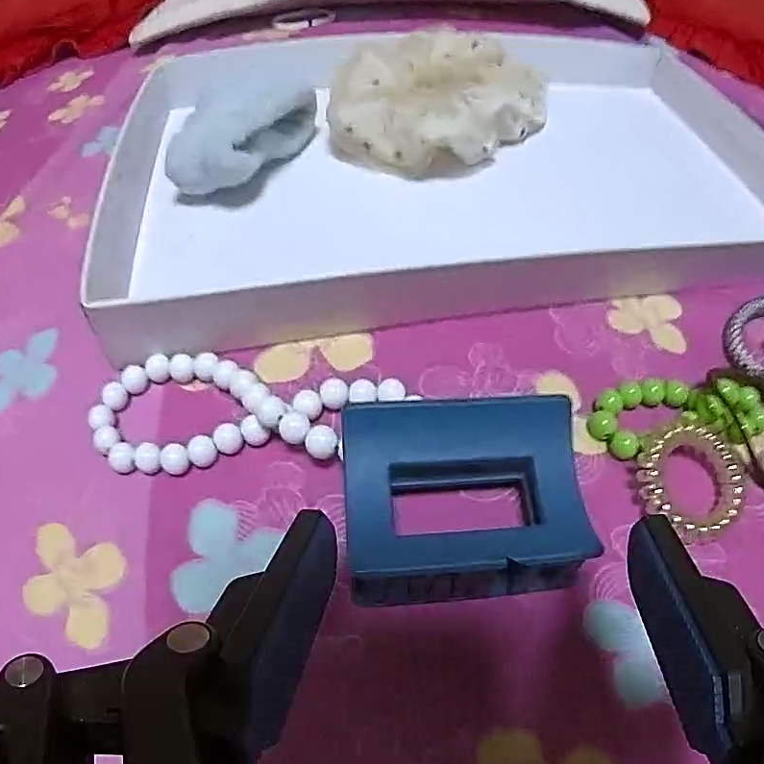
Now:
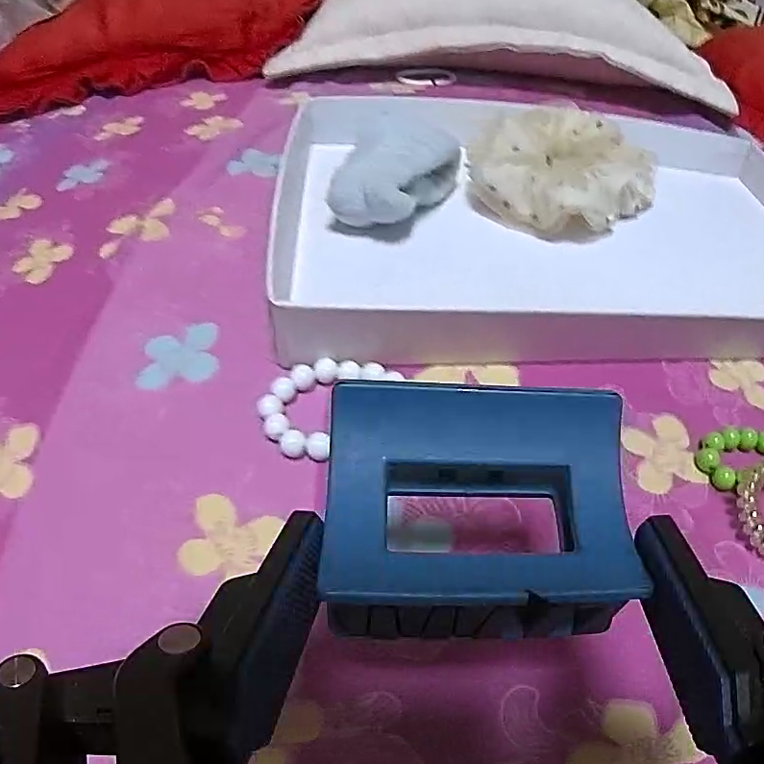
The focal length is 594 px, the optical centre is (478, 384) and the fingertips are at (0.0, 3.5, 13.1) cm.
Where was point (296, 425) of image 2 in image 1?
[125, 435]
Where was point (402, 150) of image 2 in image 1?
[237, 104]
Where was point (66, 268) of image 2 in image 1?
out of view
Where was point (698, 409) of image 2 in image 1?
[593, 362]
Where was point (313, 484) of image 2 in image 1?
[148, 499]
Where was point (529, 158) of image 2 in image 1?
[390, 91]
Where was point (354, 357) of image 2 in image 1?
[185, 348]
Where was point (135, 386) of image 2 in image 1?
out of view
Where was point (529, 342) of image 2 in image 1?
[387, 305]
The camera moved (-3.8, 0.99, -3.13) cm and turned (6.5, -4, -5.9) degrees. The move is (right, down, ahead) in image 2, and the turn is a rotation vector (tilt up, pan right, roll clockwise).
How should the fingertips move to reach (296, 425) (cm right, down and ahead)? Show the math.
In image 1: (125, 435)
Lens distortion: too large to triangulate
Depth by eye ≈ 20.6 cm
Right of the camera ≈ -6.6 cm
Down from the camera ≈ 1.4 cm
Offset = (right, down, depth) − fingertips = (-6.6, 1.4, 20.6) − (0.0, 3.5, 13.1) = (-6.6, -2.1, 7.5) cm
Would closing now pinch that exact spot? no
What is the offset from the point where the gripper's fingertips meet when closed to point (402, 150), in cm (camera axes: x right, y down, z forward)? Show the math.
In image 1: (237, 104)
Lens distortion: too large to triangulate
Depth by eye ≈ 26.8 cm
Right of the camera ≈ -3.7 cm
Down from the camera ≈ -11.3 cm
Offset = (right, down, depth) − fingertips = (-3.7, -11.3, 26.8) − (0.0, 3.5, 13.1) = (-3.7, -14.8, 13.7) cm
Would closing now pinch that exact spot? no
